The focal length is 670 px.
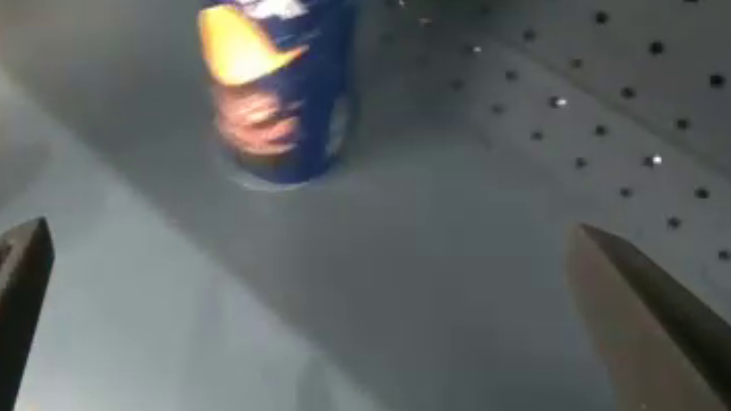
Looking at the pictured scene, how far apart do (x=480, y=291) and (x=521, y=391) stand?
5.5 centimetres

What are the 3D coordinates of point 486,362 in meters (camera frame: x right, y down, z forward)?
(0.057, 0.077, 0.331)

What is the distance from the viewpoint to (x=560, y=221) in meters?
0.39

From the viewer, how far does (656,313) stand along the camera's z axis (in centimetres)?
10.2

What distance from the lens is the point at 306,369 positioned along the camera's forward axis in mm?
316

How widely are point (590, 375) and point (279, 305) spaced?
154 mm

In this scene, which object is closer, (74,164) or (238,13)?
(238,13)

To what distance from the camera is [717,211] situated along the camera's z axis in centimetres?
34.3

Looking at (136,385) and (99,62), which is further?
(99,62)

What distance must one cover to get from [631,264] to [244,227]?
0.872 ft

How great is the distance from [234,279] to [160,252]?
0.04m

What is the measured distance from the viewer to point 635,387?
0.342 feet

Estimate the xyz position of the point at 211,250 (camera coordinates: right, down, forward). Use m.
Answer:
(-0.081, 0.023, 0.344)

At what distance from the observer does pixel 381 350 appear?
327mm

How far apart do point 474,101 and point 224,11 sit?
0.18 metres

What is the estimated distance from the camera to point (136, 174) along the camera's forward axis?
0.36 metres

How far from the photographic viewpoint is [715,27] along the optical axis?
0.29m

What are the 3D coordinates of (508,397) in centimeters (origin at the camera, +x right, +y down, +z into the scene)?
(6.6, 9.1, 32.2)

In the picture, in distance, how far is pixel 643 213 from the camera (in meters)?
0.37

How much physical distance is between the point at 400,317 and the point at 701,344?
0.25m
